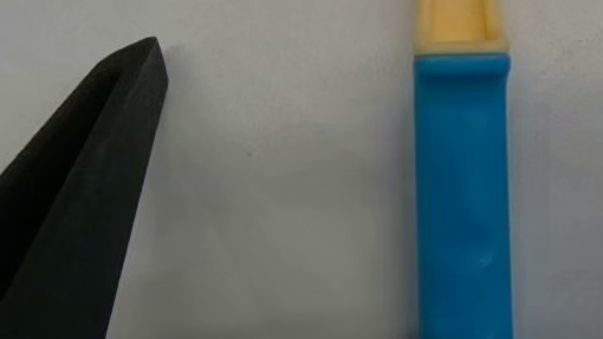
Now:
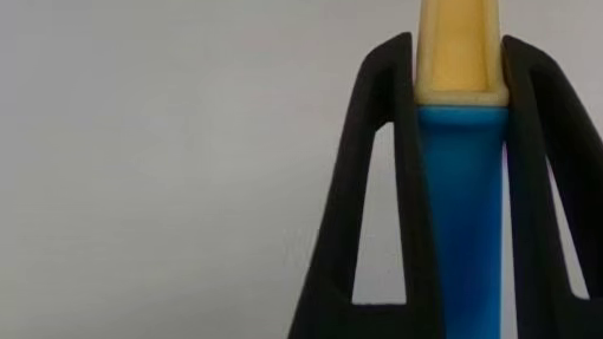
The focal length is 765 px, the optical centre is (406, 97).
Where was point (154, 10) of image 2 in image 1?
out of view
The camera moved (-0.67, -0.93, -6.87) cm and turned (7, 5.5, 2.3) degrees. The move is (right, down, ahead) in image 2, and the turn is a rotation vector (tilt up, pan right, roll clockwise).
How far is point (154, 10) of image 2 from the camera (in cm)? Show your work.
In image 1: out of view, so can't triangulate
Depth: about 20.1 cm
